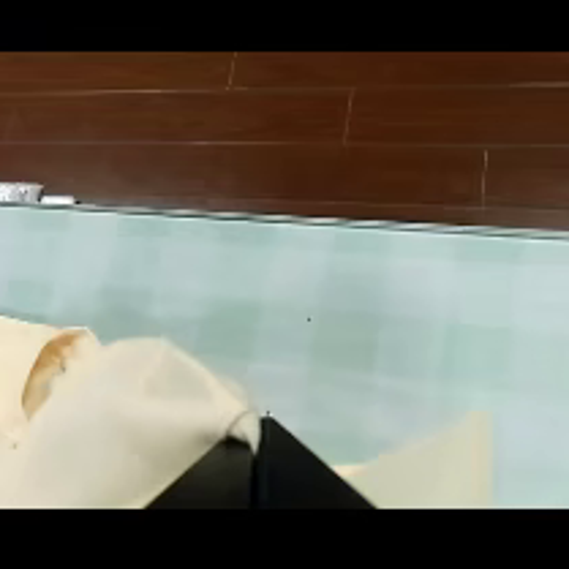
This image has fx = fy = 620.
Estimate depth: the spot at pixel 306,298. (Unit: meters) Around 0.400 meters
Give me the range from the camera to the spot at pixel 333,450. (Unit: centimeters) Around 36.7 centimeters
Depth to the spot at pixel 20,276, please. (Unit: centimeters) Around 44.4 centimeters
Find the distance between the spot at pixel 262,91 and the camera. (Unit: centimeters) Around 124.5 centimeters
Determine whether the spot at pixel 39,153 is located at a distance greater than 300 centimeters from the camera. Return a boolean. False
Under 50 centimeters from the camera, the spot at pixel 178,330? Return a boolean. True
